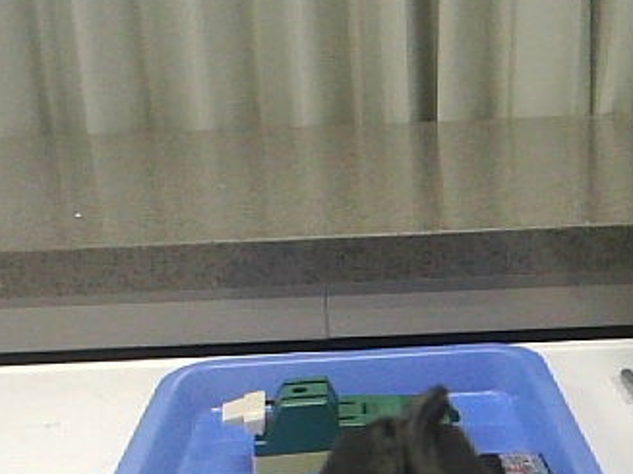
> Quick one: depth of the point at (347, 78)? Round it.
About 4 feet.
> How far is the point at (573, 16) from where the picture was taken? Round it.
About 4 feet.
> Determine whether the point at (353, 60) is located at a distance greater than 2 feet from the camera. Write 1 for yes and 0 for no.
1
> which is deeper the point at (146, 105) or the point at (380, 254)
The point at (146, 105).
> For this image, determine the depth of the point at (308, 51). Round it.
About 4 feet.
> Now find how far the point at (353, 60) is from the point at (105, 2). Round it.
About 1 foot.
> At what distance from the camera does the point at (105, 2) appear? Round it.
About 4 feet.
